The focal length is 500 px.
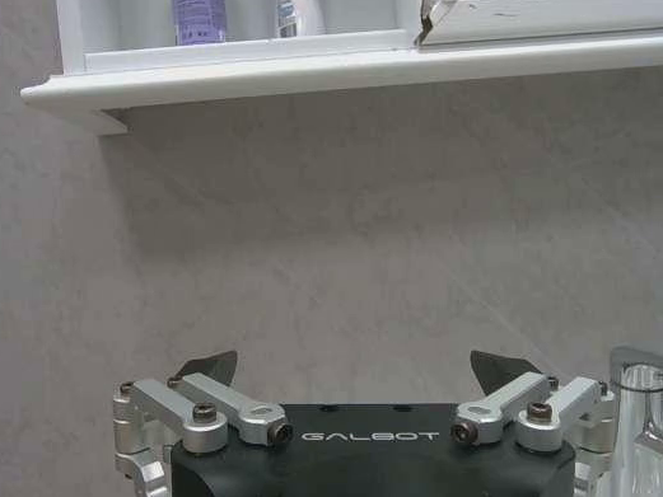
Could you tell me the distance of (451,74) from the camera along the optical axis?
392mm

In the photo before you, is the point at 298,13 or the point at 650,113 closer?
the point at 298,13

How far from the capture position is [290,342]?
504 millimetres

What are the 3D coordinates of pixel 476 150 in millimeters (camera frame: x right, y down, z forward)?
(146, -99, 505)

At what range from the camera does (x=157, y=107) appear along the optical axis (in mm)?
489

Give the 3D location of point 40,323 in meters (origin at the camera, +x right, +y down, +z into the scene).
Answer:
(-0.289, 0.075, 0.492)

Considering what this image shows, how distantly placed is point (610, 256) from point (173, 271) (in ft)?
1.462

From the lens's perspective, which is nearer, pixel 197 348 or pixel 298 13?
pixel 298 13

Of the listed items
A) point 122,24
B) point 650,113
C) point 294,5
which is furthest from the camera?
point 650,113

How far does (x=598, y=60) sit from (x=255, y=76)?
27.1 cm

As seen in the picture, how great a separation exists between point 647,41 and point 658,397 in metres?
0.292

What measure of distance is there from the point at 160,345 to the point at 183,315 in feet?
0.123

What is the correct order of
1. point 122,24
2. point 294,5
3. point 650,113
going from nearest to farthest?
point 294,5 → point 122,24 → point 650,113

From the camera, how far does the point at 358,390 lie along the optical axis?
50.9 cm

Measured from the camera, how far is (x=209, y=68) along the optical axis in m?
0.375

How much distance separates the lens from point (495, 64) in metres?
0.386

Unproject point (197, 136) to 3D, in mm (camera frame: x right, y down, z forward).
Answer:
(-132, -111, 492)

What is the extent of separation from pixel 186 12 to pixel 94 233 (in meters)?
0.229

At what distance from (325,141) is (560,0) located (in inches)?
9.15

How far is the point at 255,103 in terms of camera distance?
493 mm

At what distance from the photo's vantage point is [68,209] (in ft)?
1.605

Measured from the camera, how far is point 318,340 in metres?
0.505
